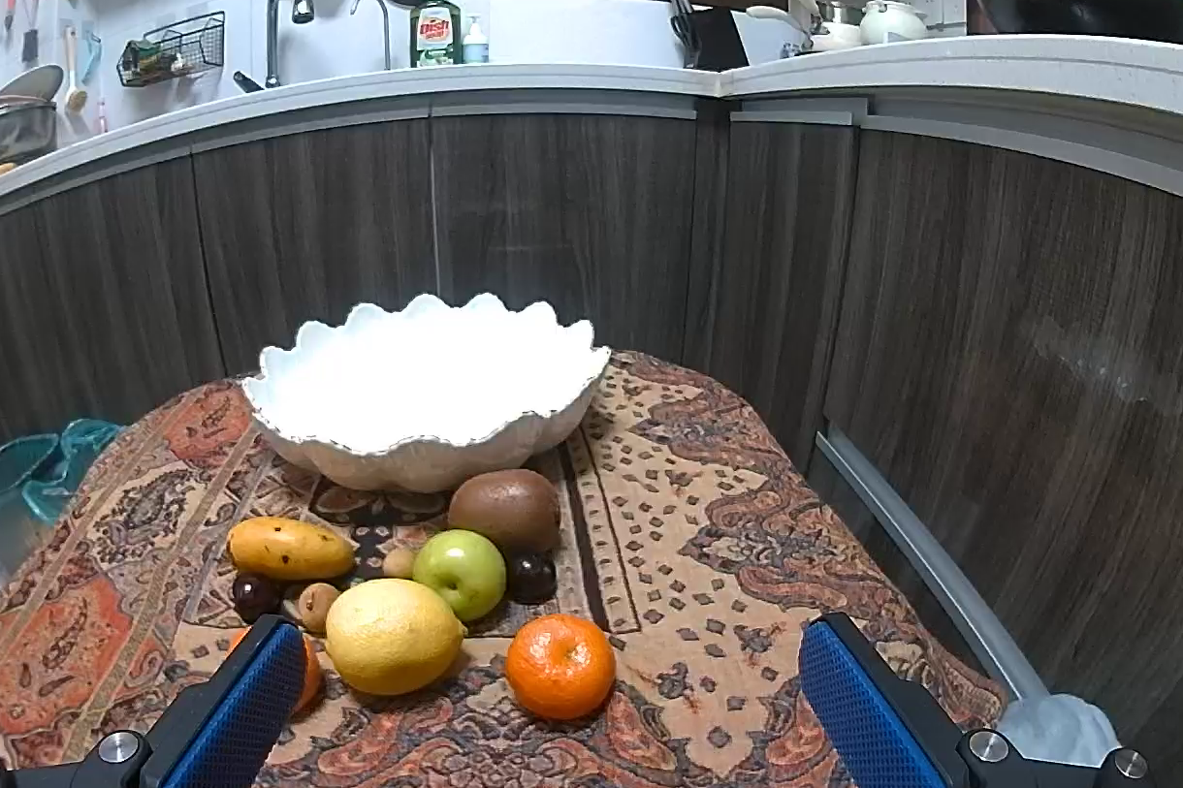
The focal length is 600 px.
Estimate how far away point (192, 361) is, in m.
0.920
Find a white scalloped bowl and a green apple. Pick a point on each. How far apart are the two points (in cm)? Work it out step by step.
White scalloped bowl: at (427, 394), depth ≈ 52.3 cm
Green apple: at (459, 565), depth ≈ 28.7 cm
Offset across the image ≈ 12.2 cm
Depth offset = 52.3 - 28.7 = 23.6 cm
Total distance = √(offset across the image² + depth offset²) = √(12.2² + 23.6²) = 26.6 cm
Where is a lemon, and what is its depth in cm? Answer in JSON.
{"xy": [395, 635], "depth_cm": 23.7}
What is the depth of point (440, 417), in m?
0.492
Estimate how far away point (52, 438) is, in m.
0.924
